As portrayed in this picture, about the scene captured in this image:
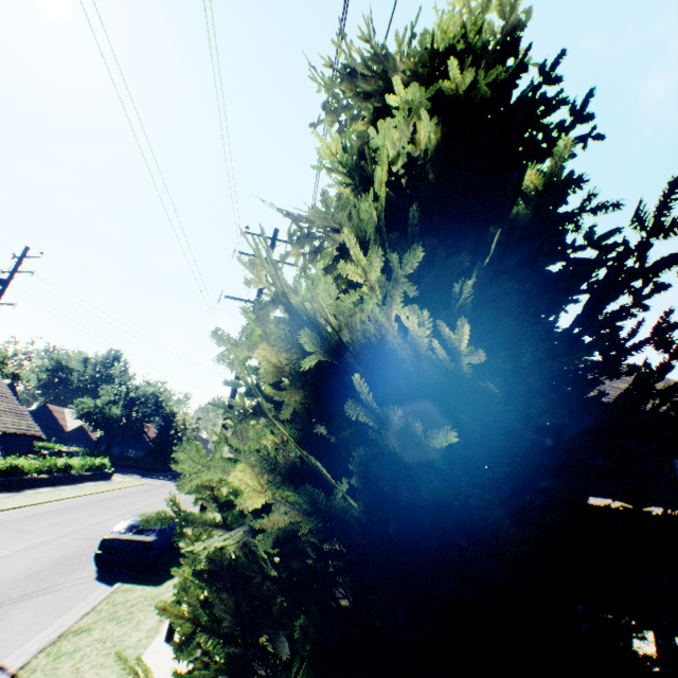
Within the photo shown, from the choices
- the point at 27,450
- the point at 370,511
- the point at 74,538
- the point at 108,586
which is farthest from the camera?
the point at 27,450

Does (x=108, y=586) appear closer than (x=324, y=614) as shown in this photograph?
No

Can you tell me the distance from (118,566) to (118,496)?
61.6 ft

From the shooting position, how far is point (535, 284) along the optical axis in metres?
2.06

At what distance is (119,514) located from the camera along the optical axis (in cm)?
2045

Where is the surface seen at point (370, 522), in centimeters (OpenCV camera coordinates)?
(12, 72, 132)

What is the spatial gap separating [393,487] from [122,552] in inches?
562

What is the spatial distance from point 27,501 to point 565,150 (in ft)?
92.0

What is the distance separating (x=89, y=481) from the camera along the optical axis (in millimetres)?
31250

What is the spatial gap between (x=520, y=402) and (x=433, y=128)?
176 cm

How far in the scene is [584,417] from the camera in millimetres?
13391

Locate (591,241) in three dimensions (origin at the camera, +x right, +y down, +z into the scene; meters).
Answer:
(1.70, -0.66, 2.28)

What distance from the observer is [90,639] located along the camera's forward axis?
24.7ft

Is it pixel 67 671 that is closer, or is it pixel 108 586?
pixel 67 671

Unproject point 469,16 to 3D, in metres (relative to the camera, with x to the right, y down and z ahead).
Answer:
(1.14, -2.82, 2.96)

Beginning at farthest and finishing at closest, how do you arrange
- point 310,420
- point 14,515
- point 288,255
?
point 14,515, point 288,255, point 310,420

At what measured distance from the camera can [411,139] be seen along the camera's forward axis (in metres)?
2.50

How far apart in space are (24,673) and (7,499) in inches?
738

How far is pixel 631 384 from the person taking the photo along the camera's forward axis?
5.53 ft

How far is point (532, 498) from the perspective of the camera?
1662 mm

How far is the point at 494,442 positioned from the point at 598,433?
0.64m

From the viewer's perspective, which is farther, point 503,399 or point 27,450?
point 27,450

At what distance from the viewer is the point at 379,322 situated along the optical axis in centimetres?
155
